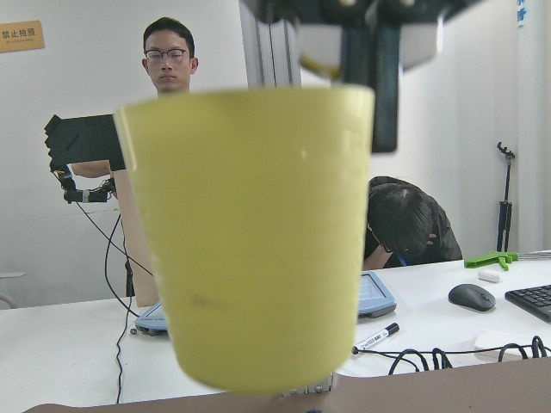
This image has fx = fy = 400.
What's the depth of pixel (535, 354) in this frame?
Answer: approx. 60 centimetres
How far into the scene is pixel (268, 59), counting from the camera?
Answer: approx. 46 centimetres
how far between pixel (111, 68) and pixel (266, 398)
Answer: approx. 225 centimetres
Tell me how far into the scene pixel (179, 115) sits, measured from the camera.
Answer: approx. 16 centimetres
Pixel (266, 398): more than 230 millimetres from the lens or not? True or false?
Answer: true
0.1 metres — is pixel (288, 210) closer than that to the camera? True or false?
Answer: false
